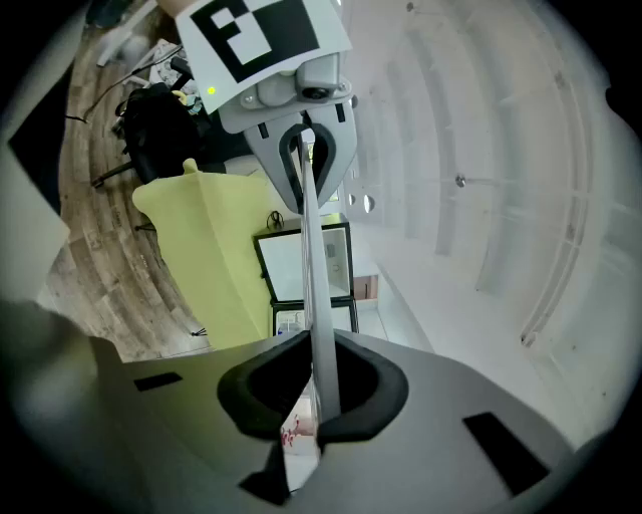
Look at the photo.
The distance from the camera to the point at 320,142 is 12 centimeters.
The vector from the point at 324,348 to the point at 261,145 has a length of 15 centimeters.
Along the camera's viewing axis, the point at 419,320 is 174 centimeters out.
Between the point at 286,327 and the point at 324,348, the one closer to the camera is the point at 324,348.
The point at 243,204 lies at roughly 68 centimeters from the camera.
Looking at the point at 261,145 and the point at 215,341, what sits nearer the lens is the point at 261,145.
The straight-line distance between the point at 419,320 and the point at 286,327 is 191 centimeters.
